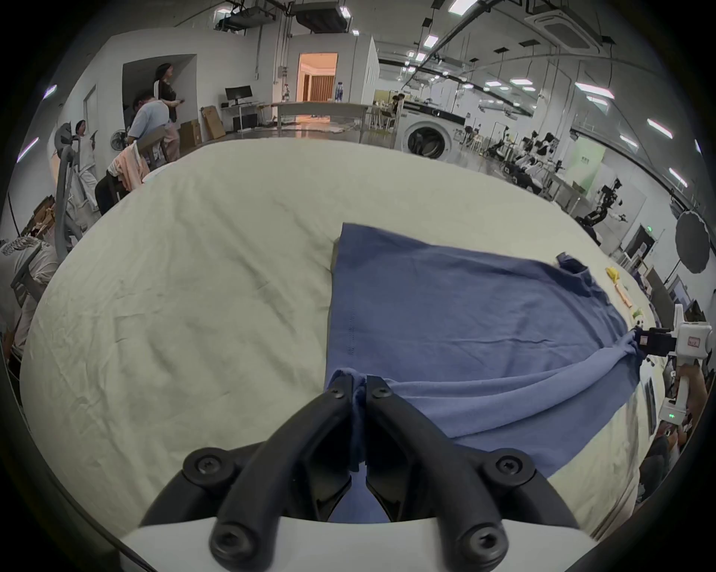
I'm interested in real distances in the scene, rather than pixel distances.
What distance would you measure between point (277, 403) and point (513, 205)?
2.487 ft

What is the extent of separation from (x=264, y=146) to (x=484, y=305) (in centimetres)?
75.6

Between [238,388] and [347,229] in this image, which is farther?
[347,229]

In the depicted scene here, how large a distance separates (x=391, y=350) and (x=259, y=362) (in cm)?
10.8

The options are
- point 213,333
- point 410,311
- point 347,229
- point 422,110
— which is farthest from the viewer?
point 422,110

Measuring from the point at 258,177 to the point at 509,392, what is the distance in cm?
50.9

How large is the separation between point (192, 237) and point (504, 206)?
2.351 ft

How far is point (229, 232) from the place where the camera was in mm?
240

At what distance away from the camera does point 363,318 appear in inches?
7.30

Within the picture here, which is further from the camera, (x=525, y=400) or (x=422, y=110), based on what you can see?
(x=422, y=110)

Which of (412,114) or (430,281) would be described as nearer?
(430,281)

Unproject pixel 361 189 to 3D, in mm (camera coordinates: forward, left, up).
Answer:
(373, -5, 183)

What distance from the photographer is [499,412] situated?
11.1 centimetres

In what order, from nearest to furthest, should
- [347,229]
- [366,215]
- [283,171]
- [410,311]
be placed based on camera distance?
[410,311]
[347,229]
[366,215]
[283,171]

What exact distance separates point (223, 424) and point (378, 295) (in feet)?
0.58

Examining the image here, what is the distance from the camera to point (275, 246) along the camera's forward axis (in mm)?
234

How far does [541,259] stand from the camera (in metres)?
0.33

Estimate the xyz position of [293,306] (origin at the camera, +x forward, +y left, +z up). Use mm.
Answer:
(186, 59, -18)

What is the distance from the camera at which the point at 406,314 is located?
0.20m

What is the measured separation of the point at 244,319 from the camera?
170 mm

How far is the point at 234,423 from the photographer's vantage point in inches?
4.49

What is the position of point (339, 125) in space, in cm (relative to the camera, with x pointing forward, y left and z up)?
(438.8, 48.3, 412.6)

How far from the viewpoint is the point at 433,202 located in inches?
15.40
